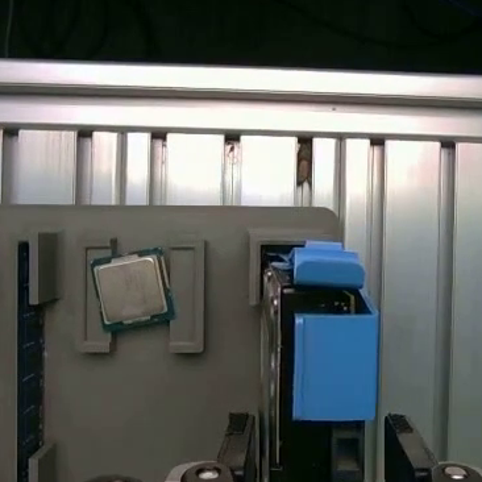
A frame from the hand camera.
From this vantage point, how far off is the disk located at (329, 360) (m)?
0.127
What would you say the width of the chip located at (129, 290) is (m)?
0.036
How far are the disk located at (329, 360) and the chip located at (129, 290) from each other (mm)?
164
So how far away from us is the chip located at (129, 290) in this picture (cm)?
26.3
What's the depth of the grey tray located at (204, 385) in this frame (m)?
0.277
